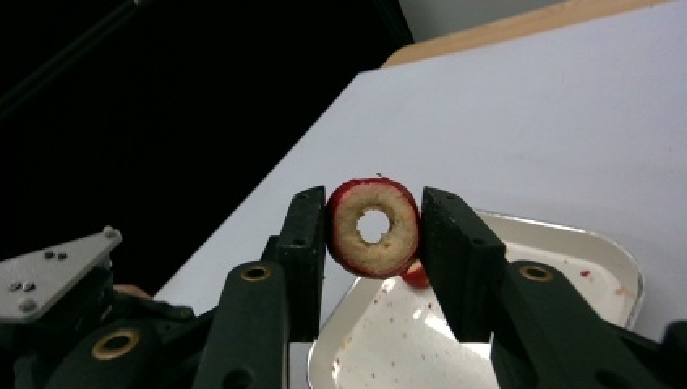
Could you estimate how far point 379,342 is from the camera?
22.5 centimetres

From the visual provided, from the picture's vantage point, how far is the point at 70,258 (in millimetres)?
181

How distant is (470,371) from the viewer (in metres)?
0.18

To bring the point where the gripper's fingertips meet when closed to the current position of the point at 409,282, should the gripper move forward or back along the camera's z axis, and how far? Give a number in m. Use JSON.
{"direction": "forward", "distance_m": 0.117}

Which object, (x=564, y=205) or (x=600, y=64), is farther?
(x=600, y=64)

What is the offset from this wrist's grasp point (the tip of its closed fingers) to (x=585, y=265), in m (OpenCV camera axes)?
(0.118, 0.028, 0.069)

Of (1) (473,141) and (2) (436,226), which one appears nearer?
(2) (436,226)

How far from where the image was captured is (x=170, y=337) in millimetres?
63

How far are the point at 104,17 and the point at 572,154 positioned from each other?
1.36 metres

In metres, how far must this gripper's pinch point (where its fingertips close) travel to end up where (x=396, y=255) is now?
0.03

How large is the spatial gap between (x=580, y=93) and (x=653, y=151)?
0.283ft

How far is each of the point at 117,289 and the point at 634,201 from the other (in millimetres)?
321

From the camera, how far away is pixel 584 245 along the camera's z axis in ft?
0.59

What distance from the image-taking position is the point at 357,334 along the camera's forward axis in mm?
240

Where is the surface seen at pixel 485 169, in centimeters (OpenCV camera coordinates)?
(11.3, -2.1, 27.8)

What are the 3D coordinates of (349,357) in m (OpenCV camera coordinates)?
(0.005, 0.107, 0.232)

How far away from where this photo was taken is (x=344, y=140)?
0.48 meters

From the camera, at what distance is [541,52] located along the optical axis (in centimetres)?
33.9

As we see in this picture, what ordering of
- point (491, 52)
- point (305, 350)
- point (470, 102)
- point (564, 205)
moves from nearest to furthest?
point (564, 205)
point (305, 350)
point (470, 102)
point (491, 52)

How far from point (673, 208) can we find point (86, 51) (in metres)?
1.40

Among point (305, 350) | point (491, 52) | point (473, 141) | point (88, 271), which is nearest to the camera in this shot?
point (88, 271)

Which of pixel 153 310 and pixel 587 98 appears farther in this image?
pixel 587 98

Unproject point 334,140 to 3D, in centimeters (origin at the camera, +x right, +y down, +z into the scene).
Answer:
(-1.1, -7.8, 50.0)

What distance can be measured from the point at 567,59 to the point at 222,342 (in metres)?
0.36

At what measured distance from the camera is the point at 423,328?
0.21 metres

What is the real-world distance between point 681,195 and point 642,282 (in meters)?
0.07

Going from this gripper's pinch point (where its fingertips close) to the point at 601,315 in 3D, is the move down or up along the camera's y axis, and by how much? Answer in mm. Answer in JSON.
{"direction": "down", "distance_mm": 48}
